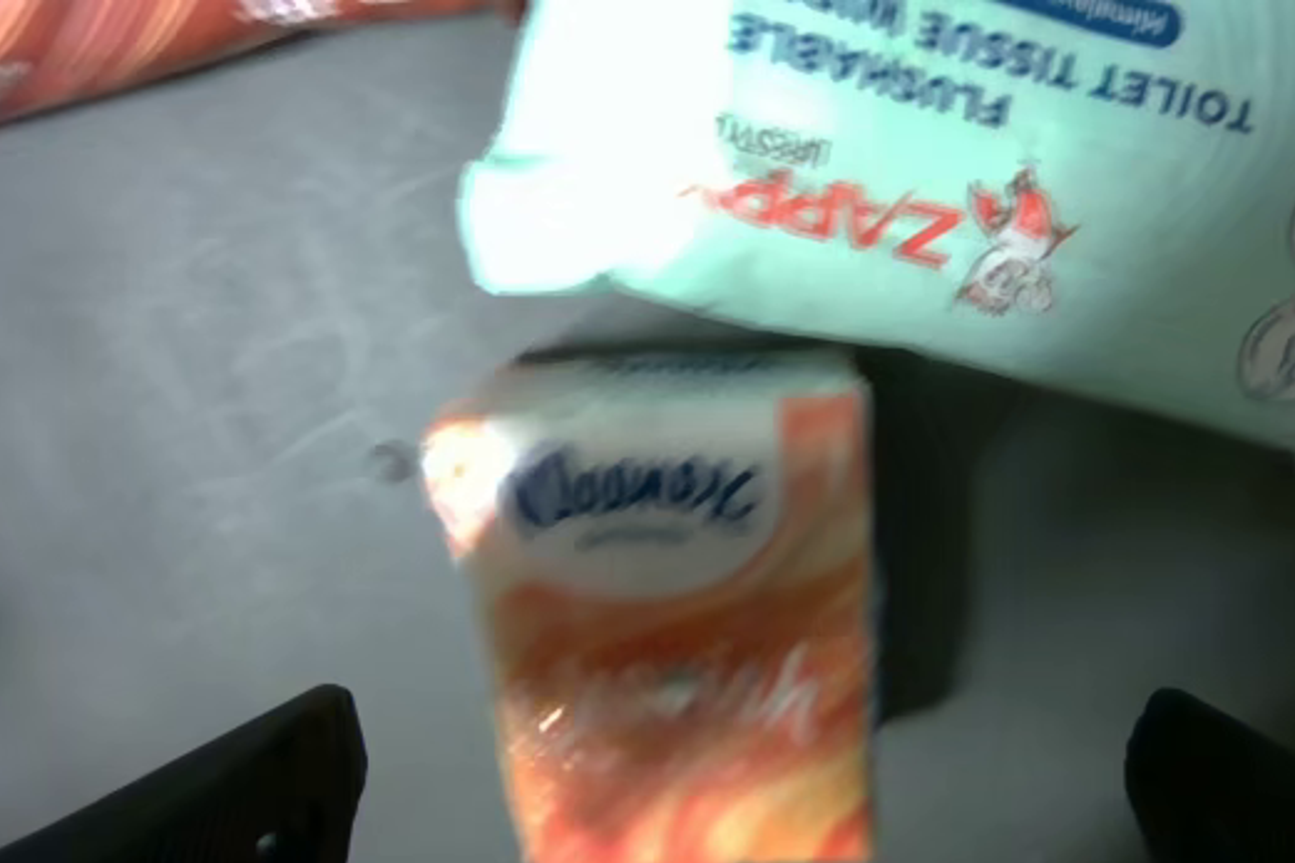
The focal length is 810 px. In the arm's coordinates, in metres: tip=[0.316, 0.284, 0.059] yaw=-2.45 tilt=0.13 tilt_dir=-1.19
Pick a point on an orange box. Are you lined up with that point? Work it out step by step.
Orange box: at (647, 486)
Going straight down, the gripper lands at: (728, 695)
Offset right in the picture ~ -0.010 m
Offset up in the picture ~ 0.027 m
Picture right, in the arm's axes = (cos(yaw), sin(yaw)) = (cos(-2.45), sin(-2.45)) = (-0.770, -0.638)
Picture up, in the arm's axes = (-sin(yaw), cos(yaw)) = (0.638, -0.770)
Move = offset right * picture right + offset up * picture up = -0.010 * (-0.770, -0.638) + 0.027 * (0.638, -0.770) = (0.025, -0.014) m
New position = tip + move = (0.316, 0.284) + (0.025, -0.014) = (0.341, 0.270) m
Length of the move = sqrt(0.025**2 + (-0.014)**2) = 0.029 m
Lined up (within 0.02 m)? 0.029 >= 0.02, so no
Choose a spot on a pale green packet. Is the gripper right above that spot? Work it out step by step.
Pale green packet: at (1157, 202)
Going straight down, the gripper lands at: (728, 695)
Offset right in the picture ~ 0.052 m
Offset up in the picture ~ 0.060 m
Picture right, in the arm's axes = (cos(yaw), sin(yaw)) = (cos(-2.45), sin(-2.45)) = (-0.770, -0.638)
Picture up, in the arm's axes = (-sin(yaw), cos(yaw)) = (0.638, -0.770)
Move = offset right * picture right + offset up * picture up = 0.052 * (-0.770, -0.638) + 0.060 * (0.638, -0.770) = (-0.002, -0.079) m
New position = tip + move = (0.316, 0.284) + (-0.002, -0.079) = (0.314, 0.205) m
Length of the move = sqrt((-0.002)**2 + (-0.079)**2) = 0.079 m
Lined up (within 0.02 m)? 0.079 >= 0.02, so no
